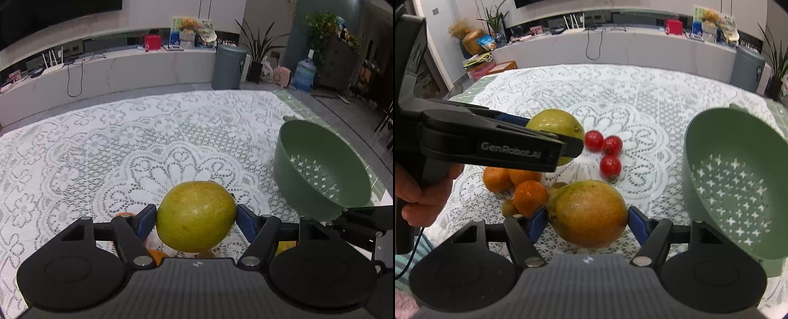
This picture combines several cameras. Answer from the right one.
### I'm wondering whether the mango seen at (588, 212) is less wide than 1 in. (Y/N)
N

